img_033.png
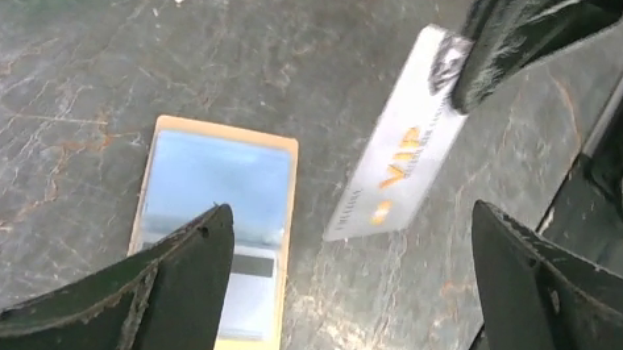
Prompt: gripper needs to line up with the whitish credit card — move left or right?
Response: right

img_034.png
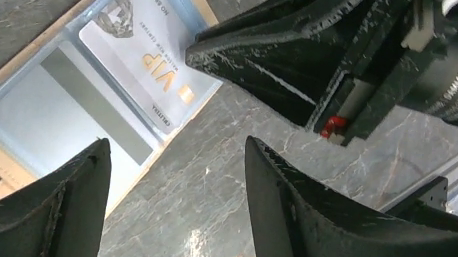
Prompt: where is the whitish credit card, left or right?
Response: left

